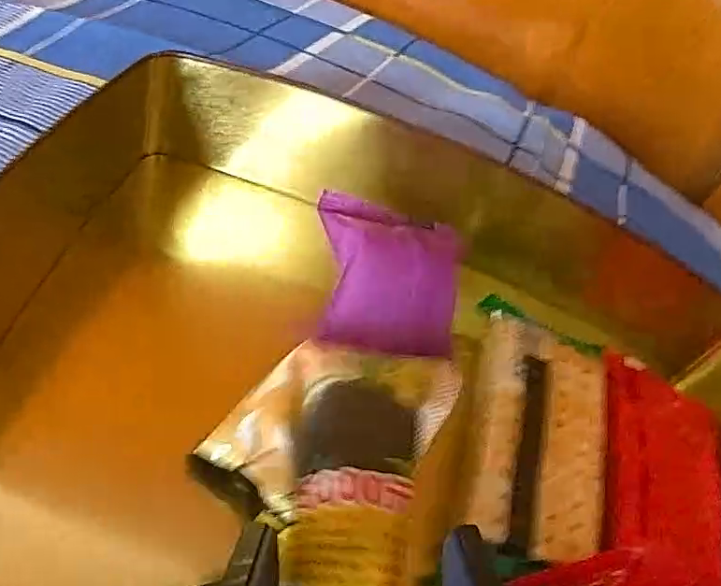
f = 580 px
Question: Distance between the red packet at (671, 494) and the point at (16, 309) please
Answer: around 23.9 cm

Question: Depth check: which is nearer the camera, the yellow packet at (349, 578) or the cracker pack at (540, 429)?
Answer: the yellow packet

Question: Compute the depth of the purple packet at (391, 289) in camera coordinates.
Answer: around 17.8 cm

Question: Report the depth value at the red packet at (671, 494).
Answer: around 17.9 cm

Question: How far into the scene is the point at (557, 169), counting from the camera?
Answer: around 32.6 cm

